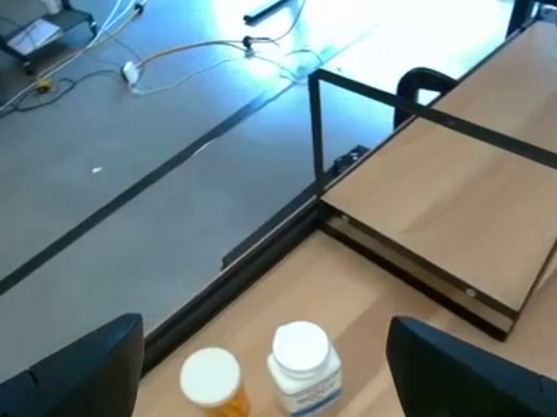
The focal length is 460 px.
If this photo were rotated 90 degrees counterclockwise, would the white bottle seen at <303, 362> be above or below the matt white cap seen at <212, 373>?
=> above
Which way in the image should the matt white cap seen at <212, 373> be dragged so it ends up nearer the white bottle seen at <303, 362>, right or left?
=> right
